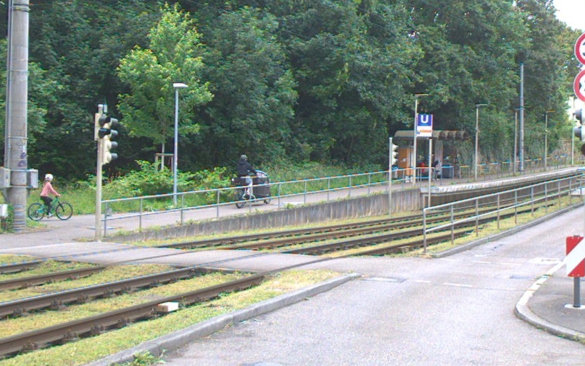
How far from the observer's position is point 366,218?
3812cm

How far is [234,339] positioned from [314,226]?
78.7ft

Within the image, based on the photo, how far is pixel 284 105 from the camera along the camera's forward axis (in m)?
42.3

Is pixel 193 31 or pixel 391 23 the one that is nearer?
pixel 193 31

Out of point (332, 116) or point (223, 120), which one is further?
point (332, 116)

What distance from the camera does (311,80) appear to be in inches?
1969

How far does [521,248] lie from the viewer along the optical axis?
2182 cm

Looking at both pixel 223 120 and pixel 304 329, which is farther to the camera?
pixel 223 120

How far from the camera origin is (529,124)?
7377cm

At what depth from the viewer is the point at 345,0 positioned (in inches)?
1894

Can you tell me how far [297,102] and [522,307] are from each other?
30.1 metres

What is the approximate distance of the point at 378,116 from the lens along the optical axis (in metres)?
52.8

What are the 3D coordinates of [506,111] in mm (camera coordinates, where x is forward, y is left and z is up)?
(74435, -16413, 5221)

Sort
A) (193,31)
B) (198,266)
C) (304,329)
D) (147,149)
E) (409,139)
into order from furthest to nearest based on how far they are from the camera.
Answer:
1. (409,139)
2. (193,31)
3. (147,149)
4. (198,266)
5. (304,329)

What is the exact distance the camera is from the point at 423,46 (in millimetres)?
56668

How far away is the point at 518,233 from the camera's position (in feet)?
83.7

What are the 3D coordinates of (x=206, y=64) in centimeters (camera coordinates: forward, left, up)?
(4235, 373, 490)

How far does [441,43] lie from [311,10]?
31.3ft

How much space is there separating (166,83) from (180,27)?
2.74 m

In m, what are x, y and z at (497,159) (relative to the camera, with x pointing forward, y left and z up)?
(67.95, -14.33, 1.54)

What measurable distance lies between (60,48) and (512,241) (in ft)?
77.9

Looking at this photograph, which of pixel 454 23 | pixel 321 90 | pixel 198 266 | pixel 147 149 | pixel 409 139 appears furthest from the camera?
pixel 454 23

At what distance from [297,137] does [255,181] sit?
41.4ft
